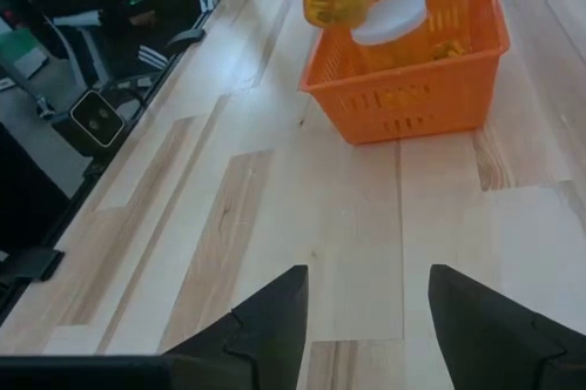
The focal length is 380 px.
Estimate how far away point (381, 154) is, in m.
0.25
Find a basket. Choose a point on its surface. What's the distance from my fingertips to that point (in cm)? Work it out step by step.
Where the fingertips would meet: at (372, 278), depth ≈ 10.9 cm
Basket: at (409, 72), depth ≈ 20.7 cm
Ahead = object depth − fingertip depth = 20.7 − 10.9 = 9.8 cm
Right of the fingertips ≈ 3.0 cm
Down from the fingertips ≈ -9.5 cm
Straight-line distance = √(ahead² + right² + down²) = √(9.8² + 3.0² + (-9.5)²) = 14.0 cm
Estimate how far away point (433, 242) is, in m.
0.20
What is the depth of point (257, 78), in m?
0.38
